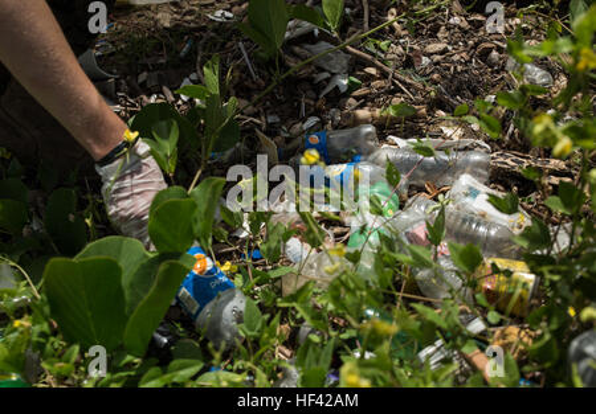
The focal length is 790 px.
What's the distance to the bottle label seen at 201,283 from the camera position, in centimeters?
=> 95
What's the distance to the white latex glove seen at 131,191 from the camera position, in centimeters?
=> 101
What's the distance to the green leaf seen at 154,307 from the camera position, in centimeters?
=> 81
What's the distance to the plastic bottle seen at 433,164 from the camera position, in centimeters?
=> 115
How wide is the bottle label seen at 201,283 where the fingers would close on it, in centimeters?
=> 6
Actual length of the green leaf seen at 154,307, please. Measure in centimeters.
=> 11
